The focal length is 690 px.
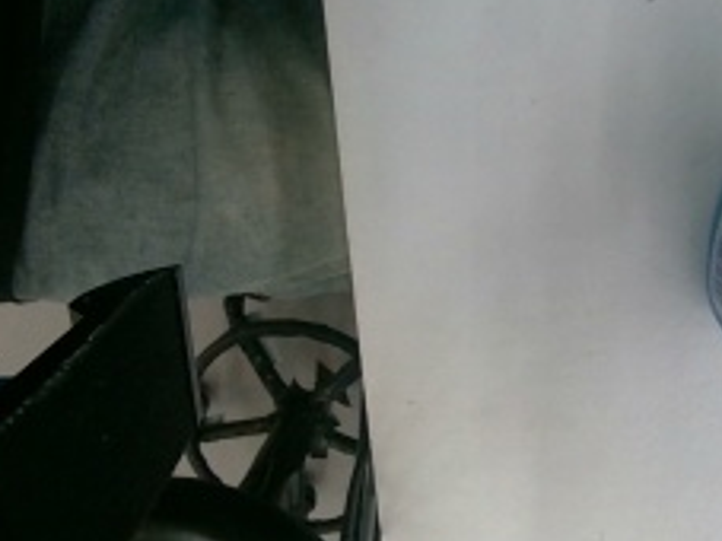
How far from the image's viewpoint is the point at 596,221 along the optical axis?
268 millimetres

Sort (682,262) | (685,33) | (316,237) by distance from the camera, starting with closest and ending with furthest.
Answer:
(685,33)
(682,262)
(316,237)

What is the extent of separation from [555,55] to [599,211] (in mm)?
63

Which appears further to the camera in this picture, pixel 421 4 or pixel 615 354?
pixel 615 354

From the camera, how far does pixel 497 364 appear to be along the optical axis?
0.963ft

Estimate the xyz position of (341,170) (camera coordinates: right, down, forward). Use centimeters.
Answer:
(-0.7, -4.1, 28.2)

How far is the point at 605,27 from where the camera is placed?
246 mm

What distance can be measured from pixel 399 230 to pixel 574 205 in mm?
72

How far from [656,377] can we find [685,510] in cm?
6.7

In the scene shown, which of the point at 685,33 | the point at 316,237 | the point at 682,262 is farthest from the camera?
the point at 316,237

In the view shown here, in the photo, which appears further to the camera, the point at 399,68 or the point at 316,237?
the point at 316,237

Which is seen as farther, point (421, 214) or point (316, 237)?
point (316, 237)

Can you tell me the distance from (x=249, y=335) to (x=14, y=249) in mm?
442

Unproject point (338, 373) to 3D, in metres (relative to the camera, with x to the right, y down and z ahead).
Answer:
(-0.023, 0.116, 0.791)

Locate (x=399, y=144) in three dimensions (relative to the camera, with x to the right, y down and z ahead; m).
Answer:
(0.016, -0.050, 0.274)

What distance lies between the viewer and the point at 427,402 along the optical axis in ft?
1.000

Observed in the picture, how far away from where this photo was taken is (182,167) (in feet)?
1.152

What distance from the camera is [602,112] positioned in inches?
10.06

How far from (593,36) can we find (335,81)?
3.95 inches

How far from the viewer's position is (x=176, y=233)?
1.176 ft

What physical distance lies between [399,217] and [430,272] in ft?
0.086

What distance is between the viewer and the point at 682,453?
28.9cm

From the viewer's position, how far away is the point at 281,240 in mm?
366
